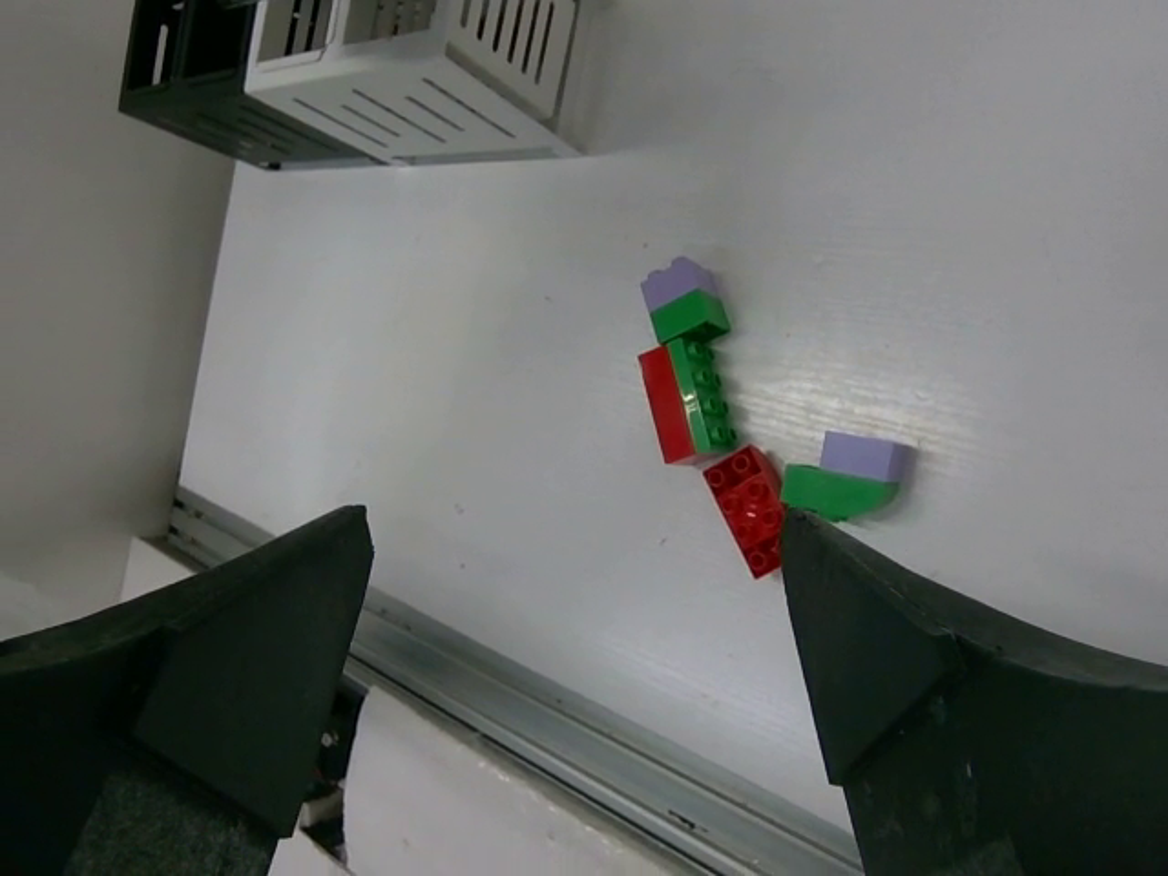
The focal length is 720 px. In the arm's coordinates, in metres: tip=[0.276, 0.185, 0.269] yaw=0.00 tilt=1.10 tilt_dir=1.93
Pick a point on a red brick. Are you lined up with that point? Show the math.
Red brick: pixel (743, 508)
Going straight down, the gripper lands at: (877, 523)
Gap right in the picture ≈ -0.062 m
Gap up in the picture ≈ 0.007 m
Picture right, in the arm's axes = (cos(yaw), sin(yaw)) = (cos(0.00), sin(0.00)) = (1.000, 0.000)
Picture up, in the arm's axes = (-sin(yaw), cos(yaw)) = (0.000, 1.000)
Move = gap right * picture right + gap up * picture up = -0.062 * (1.000, 0.000) + 0.007 * (0.000, 1.000) = (-0.062, 0.007) m
Target = tip + move = (0.276, 0.185) + (-0.062, 0.007) = (0.214, 0.192) m
Length of the move = sqrt((-0.062)^2 + 0.007^2) = 0.062 m
Lined up (within 0.02 m)? 0.062 >= 0.02, so no
